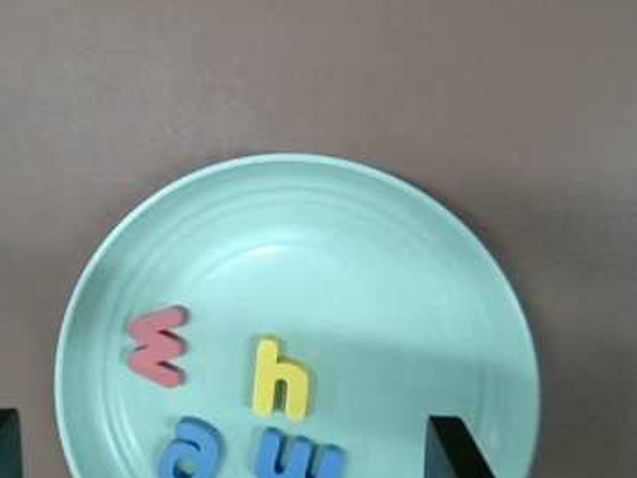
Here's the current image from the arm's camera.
How far must I translate sideways so my jaws align with the green plate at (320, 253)?
right: 1.3 inches
What is the remaining forward travel for the fingers to reach the green plate?
5.4 inches
